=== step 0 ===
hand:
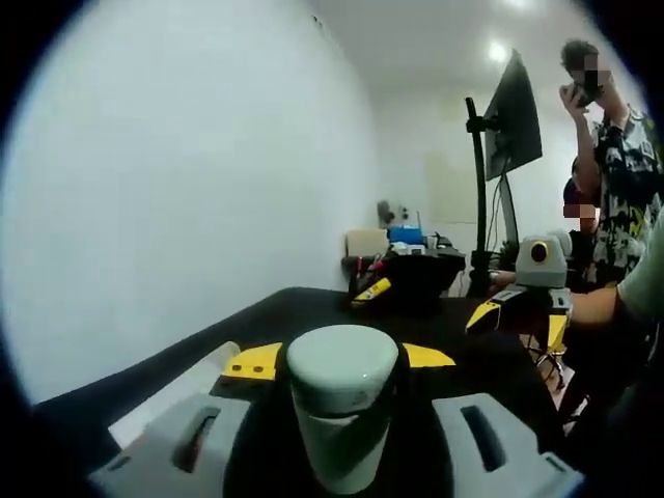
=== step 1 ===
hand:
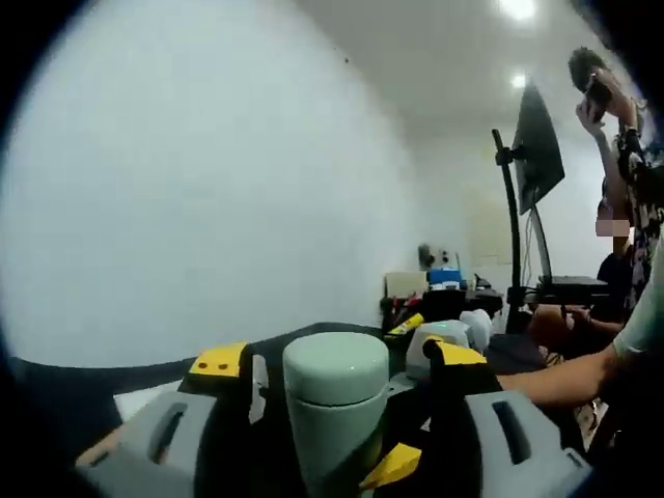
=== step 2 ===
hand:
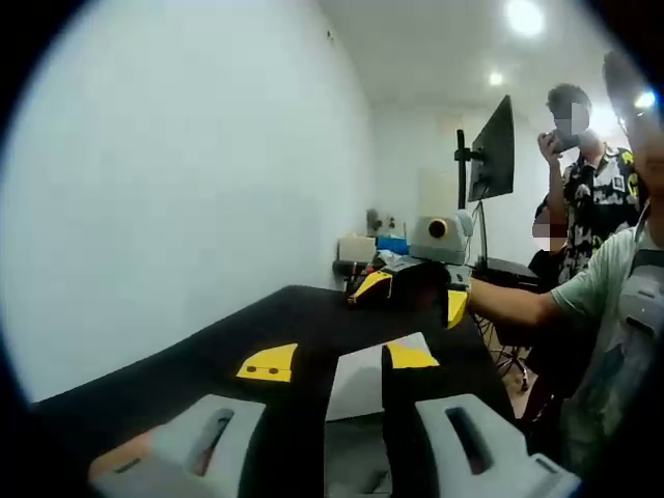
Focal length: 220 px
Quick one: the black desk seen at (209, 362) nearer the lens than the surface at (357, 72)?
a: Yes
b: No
a
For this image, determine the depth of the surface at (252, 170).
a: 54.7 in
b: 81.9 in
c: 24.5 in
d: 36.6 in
c
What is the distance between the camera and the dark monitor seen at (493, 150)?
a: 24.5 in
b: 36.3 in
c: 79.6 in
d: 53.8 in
a
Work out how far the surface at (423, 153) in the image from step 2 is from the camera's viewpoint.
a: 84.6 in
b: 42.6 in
a
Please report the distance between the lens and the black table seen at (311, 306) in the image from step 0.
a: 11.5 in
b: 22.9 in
b
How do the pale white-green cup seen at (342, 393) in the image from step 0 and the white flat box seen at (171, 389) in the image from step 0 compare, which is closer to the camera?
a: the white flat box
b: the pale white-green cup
b
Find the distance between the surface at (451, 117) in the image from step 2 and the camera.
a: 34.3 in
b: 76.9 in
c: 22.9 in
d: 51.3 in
b
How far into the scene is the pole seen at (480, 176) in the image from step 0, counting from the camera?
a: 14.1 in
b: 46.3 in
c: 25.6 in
c
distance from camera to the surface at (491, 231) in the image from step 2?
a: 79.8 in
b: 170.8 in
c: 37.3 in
a
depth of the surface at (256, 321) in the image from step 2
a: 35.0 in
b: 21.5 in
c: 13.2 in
b
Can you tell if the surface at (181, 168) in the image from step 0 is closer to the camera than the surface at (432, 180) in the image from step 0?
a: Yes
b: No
a
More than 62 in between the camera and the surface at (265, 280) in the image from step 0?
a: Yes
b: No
b
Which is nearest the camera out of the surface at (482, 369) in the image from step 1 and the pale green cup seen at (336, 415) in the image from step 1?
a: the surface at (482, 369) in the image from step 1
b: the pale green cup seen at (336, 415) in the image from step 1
a
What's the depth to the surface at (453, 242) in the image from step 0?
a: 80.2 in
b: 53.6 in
a
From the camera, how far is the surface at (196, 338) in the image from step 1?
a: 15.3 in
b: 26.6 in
a
